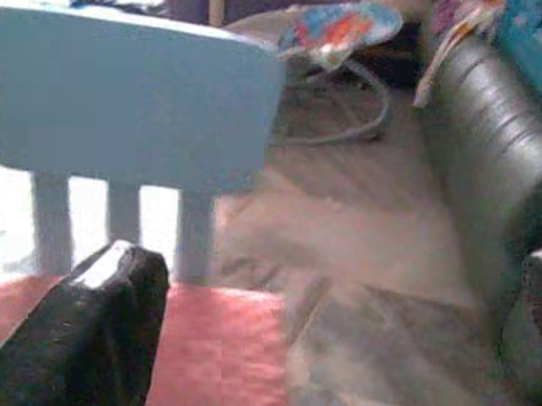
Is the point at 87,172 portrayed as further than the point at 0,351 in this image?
Yes

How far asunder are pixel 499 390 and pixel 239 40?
2.591 ft

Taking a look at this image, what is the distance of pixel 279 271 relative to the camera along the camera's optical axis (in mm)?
1213

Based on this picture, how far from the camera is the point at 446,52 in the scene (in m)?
1.43

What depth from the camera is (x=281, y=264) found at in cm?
123.0

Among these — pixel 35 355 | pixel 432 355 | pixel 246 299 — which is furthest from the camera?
pixel 432 355

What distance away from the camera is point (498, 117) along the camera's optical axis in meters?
1.06

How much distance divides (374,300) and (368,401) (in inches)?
10.15

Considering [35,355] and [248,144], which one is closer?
[35,355]

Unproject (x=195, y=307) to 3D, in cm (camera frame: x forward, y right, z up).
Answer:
(63.8, -8.8, -12.3)

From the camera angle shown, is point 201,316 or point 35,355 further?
point 201,316

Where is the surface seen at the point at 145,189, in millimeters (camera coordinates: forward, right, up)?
(673, -151, 16)

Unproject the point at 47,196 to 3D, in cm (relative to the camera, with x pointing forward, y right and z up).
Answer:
(67.4, -26.9, 0.8)

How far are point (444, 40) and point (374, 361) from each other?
89.7 cm

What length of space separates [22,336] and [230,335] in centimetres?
55.9

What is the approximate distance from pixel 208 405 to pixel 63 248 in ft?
0.96

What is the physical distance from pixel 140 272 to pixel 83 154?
0.59m

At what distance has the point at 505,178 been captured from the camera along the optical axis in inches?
37.13

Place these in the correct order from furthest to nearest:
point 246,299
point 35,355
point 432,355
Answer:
point 432,355 → point 246,299 → point 35,355

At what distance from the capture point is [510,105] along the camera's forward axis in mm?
1051

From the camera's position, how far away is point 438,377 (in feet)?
3.24

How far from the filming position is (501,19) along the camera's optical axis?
131.8cm

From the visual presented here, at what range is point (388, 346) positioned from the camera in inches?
41.24
